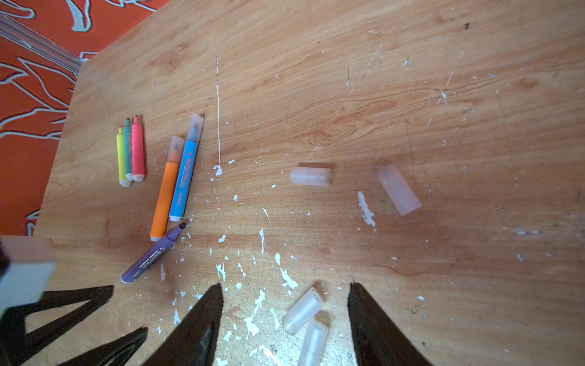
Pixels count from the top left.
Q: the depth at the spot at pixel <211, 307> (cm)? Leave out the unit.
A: 8.0
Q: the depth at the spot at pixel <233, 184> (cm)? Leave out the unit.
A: 24.0
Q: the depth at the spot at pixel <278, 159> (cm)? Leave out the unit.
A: 21.9
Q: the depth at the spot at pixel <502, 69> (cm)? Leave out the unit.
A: 15.0
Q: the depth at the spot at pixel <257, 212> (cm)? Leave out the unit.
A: 21.6
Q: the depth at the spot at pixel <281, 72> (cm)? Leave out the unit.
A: 24.5
